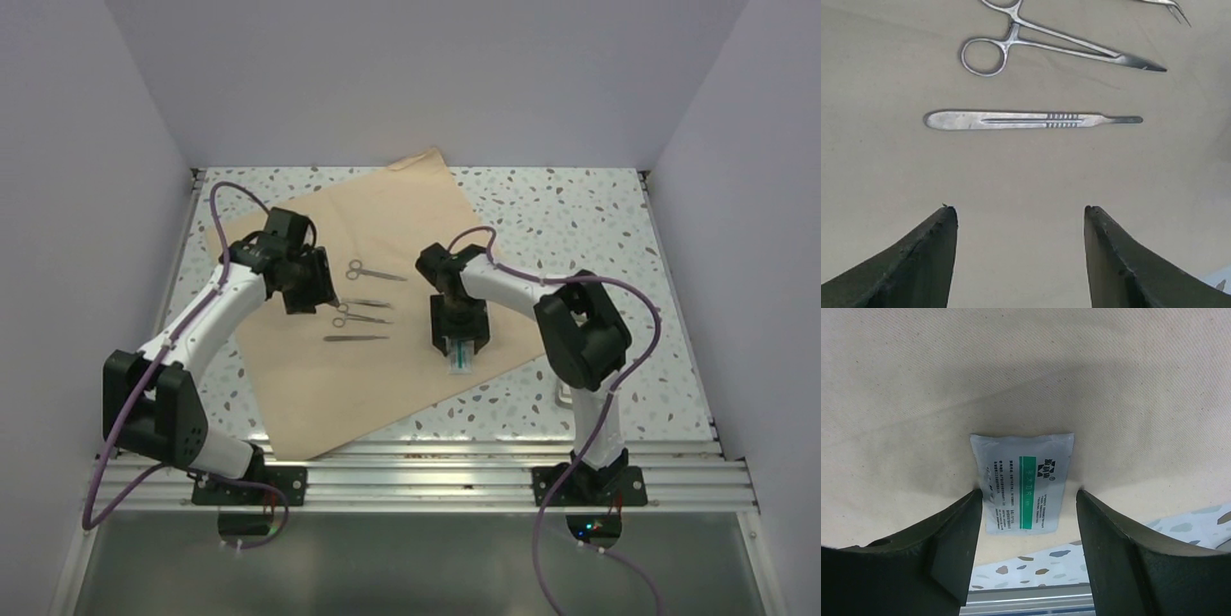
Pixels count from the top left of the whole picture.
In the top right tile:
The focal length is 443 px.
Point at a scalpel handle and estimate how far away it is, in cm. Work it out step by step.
Pixel: (1033, 120)
Edge pixels: (924, 120), (1142, 120)
Apparent size = 1142 − 924 = 218 px
Real size ≈ 13.5 cm
Depth = focal length × real size / apparent size = 443 × 13.5 / 218 = 27.4 cm
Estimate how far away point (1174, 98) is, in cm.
28.8
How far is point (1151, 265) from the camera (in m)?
0.094
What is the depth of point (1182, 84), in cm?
28.5
